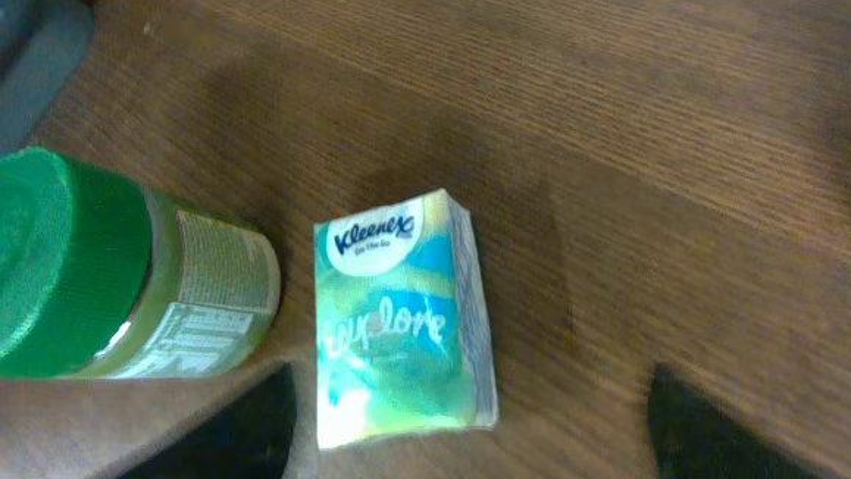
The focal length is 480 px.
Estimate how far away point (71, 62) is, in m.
0.307
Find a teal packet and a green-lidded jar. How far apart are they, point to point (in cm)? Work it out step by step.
Teal packet: at (406, 382), depth: about 13.4 cm
Green-lidded jar: at (141, 281), depth: about 13.9 cm
Gap across the image: about 8.3 cm
Depth gap = 13.9 - 13.4 = 0.5 cm
Straight-line distance = sqrt(gap across the image^2 + depth gap^2) = sqrt(8.3^2 + 0.5^2) = 8.3 cm
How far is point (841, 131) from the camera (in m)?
0.146
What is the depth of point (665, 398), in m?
0.079
